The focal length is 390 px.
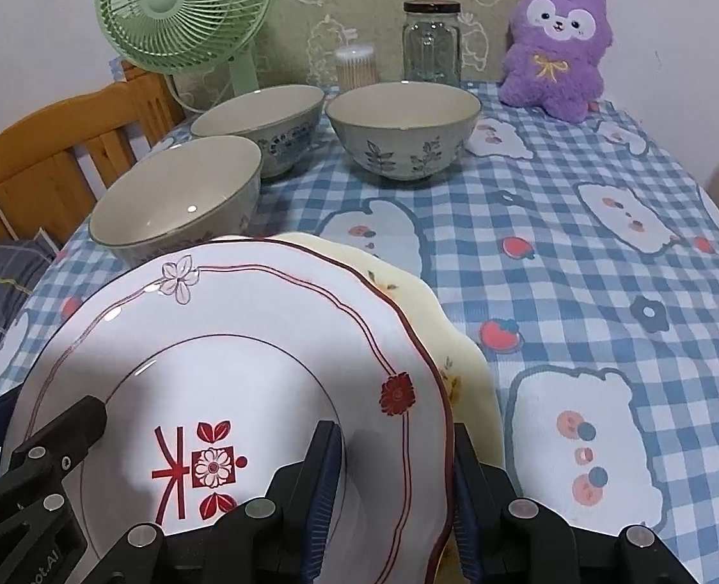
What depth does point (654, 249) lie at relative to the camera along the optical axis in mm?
246

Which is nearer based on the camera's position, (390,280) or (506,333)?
(390,280)

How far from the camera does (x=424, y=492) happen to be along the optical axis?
9.0cm

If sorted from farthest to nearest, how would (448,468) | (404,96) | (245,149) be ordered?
(404,96), (245,149), (448,468)

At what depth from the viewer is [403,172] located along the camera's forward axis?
11.59 inches

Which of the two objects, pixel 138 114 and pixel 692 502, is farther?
pixel 138 114

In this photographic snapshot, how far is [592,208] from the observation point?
28.6cm

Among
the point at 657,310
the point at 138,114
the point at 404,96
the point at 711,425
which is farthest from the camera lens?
the point at 138,114

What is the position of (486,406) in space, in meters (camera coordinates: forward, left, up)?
(0.124, -0.043, -0.038)

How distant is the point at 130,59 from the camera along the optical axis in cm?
35.3

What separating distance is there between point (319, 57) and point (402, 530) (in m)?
0.616

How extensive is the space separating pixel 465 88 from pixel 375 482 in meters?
0.559

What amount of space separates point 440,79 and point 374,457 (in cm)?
47.8

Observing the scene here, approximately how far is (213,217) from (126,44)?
0.338 m

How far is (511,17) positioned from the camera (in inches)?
16.29

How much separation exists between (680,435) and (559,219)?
0.185 metres

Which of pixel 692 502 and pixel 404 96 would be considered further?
pixel 404 96

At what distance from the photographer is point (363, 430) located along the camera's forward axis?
118 mm

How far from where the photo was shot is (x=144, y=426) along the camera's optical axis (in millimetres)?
141

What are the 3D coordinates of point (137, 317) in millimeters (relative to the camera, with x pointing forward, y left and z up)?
(155, 99, -9)

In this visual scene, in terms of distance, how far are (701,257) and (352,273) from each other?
302 mm

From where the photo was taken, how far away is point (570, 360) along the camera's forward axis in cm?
19.0

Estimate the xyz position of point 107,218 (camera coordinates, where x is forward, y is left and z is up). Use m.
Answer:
(0.232, 0.176, 0.055)
